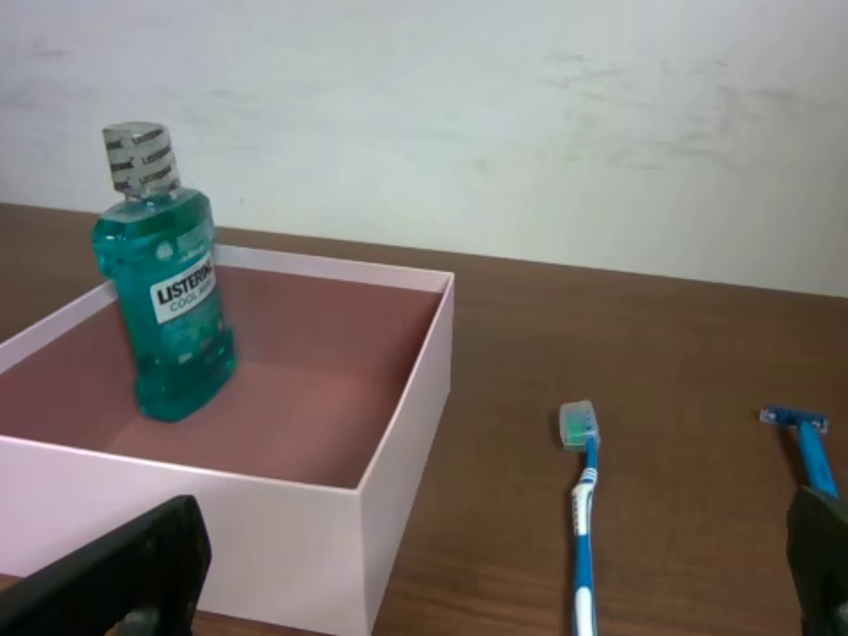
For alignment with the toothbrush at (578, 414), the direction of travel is right.
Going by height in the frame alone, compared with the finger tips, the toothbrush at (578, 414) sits higher.
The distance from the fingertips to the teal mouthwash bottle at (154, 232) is 285 mm.
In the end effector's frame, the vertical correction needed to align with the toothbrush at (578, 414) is 143 mm down.
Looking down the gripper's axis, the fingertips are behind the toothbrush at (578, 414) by 243 mm.
